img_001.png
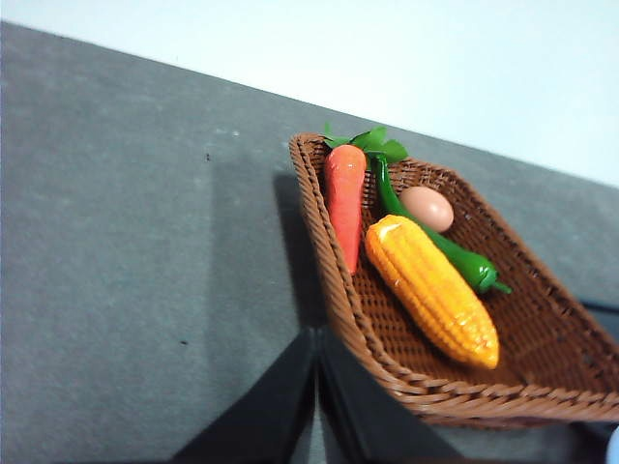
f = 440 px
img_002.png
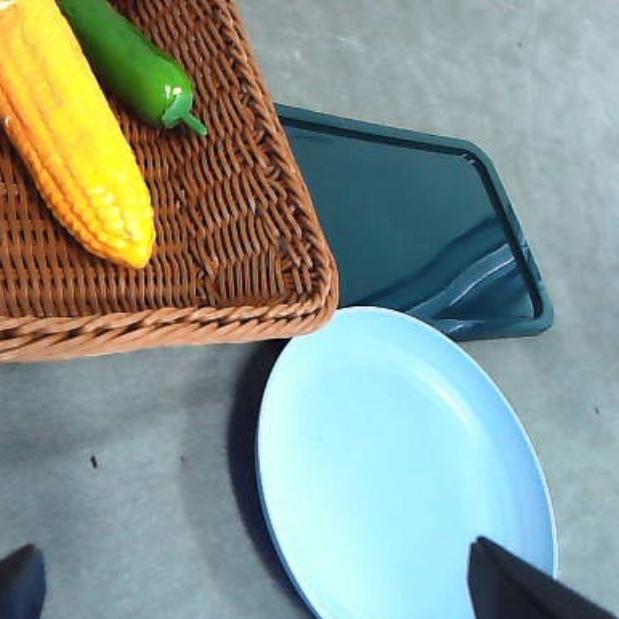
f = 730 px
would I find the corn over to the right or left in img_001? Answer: right
